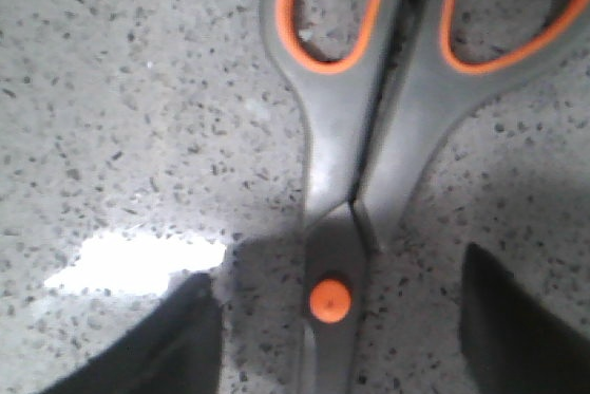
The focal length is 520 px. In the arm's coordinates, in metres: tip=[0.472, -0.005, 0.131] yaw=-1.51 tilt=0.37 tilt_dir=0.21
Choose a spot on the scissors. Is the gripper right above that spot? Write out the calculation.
Scissors: pixel (361, 182)
Spot straight below the gripper: (348, 297)
Error right in the picture ≈ 0.004 m
Error up in the picture ≈ 0.028 m
Picture right, in the arm's axes = (cos(yaw), sin(yaw)) = (cos(-1.51), sin(-1.51)) = (0.061, -0.998)
Picture up, in the arm's axes = (-sin(yaw), cos(yaw)) = (0.998, 0.061)
Move = error right · picture right + error up · picture up = 0.004 · (0.061, -0.998) + 0.028 · (0.998, 0.061) = (0.028, -0.002) m
Target = tip + move = (0.472, -0.005) + (0.028, -0.002) = (0.500, -0.007) m
Distance to move = √(0.028² + (-0.002)²) = 0.028 m
Lined up (within 0.02 m)? 0.028 ≥ 0.02, so no
